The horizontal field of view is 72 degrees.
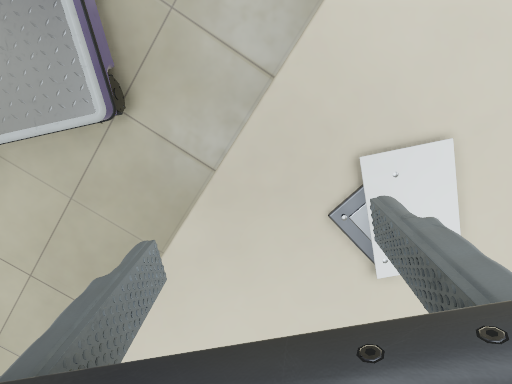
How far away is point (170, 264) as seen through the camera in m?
0.265

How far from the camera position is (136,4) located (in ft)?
2.947

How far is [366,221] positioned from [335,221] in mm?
21

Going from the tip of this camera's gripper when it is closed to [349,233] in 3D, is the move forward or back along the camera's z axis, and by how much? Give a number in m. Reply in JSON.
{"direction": "forward", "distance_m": 0.066}

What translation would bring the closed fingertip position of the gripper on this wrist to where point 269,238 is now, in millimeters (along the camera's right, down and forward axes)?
(5, 8, 73)

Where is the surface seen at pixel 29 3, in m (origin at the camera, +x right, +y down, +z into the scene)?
(-0.466, -0.387, 0.730)

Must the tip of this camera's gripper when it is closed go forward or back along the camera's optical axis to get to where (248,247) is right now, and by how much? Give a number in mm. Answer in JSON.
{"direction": "forward", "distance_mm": 75}

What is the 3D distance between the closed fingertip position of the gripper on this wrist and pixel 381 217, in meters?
0.059

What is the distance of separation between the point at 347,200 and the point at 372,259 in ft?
0.158

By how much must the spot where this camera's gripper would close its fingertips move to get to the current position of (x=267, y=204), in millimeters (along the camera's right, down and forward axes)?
(4, -16, 66)

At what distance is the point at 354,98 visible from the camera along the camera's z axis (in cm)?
23.0

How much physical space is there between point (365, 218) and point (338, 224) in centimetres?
1.9

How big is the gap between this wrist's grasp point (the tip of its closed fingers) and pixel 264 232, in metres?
0.072

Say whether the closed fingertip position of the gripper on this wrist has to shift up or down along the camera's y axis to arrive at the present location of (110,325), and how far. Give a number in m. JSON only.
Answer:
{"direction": "down", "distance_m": 0.023}

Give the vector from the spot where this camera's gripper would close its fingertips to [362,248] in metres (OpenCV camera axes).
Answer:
(0.071, 0.015, 0.068)

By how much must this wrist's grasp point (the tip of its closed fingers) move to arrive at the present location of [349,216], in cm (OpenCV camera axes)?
(6.0, -0.8, 6.1)

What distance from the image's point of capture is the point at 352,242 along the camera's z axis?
25.5 centimetres

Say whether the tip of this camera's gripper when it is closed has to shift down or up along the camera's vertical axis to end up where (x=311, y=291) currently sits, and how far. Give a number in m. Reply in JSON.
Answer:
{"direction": "down", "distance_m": 0.050}

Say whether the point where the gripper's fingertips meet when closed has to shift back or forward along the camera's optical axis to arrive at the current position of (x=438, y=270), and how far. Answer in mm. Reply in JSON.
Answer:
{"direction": "back", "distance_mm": 79}

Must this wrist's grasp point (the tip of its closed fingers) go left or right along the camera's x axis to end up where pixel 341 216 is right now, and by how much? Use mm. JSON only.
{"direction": "right", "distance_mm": 55}
